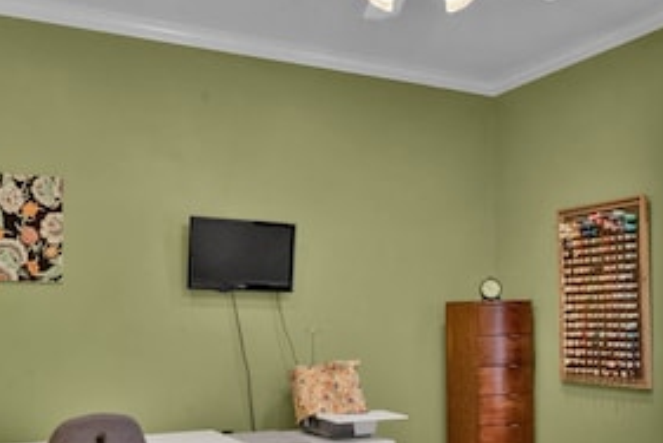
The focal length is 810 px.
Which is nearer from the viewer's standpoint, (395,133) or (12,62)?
(12,62)

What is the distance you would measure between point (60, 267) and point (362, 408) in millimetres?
1714

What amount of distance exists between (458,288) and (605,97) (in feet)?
4.82

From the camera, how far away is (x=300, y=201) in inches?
182

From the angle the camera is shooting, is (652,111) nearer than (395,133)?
Yes

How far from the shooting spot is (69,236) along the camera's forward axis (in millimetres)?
4095

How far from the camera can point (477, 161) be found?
5.22 m

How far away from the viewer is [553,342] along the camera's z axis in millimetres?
4599

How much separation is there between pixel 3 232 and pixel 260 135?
1400mm

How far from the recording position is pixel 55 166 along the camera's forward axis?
4.10 m

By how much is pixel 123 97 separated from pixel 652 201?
8.96 ft

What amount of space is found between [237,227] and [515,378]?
6.01ft

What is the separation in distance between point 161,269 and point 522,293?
7.13 feet

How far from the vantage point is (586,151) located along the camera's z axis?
448 centimetres

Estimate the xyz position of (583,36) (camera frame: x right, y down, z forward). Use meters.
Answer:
(1.38, -1.00, 4.40)

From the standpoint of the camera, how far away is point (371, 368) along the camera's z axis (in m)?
4.72

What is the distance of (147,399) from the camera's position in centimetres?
414

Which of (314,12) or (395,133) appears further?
(395,133)

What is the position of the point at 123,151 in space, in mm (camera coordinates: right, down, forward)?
(-1031, -335, 4244)

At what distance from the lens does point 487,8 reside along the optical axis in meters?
4.03

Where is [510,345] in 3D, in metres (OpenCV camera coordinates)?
(1.06, 0.73, 4.63)
